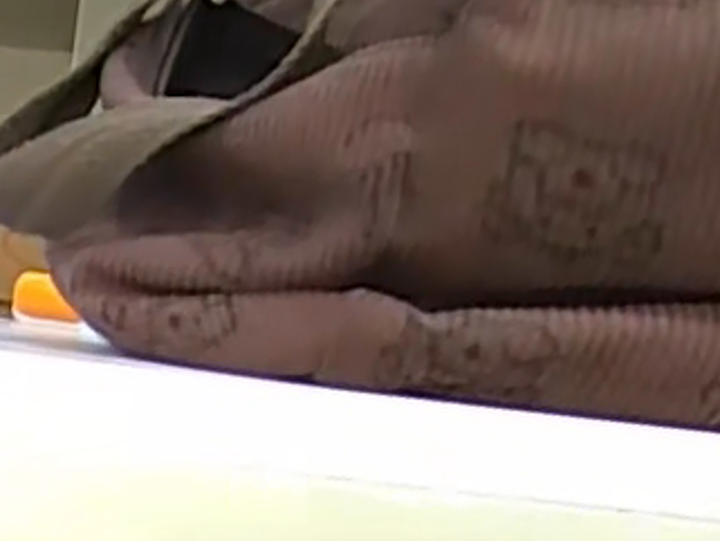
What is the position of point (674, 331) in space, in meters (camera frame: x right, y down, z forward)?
(0.068, 0.014, 0.324)

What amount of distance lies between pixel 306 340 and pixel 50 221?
0.087 metres

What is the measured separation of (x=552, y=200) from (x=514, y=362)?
0.118 feet

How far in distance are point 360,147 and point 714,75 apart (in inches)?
2.93

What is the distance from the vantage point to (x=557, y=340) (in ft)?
1.044

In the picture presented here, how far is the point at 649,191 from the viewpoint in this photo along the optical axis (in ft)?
1.028

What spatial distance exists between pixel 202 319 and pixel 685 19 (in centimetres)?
12.6

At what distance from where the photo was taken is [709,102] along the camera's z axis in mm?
306

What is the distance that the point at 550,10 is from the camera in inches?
12.37

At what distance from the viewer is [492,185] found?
1.020 ft

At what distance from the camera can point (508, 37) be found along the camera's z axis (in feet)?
1.017

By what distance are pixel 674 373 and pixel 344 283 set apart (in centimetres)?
7.5

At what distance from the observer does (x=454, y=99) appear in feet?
1.020

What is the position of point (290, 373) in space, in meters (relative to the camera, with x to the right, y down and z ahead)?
(-0.016, 0.024, 0.324)

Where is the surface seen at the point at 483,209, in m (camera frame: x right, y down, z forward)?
(0.026, -0.013, 0.313)

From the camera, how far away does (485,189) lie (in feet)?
1.022

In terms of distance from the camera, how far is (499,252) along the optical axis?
1.041 ft
